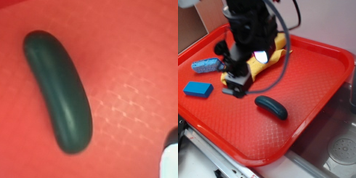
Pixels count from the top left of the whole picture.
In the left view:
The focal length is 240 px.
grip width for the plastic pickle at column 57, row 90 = 1 in
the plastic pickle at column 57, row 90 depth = 6 in
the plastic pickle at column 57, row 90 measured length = 3 in
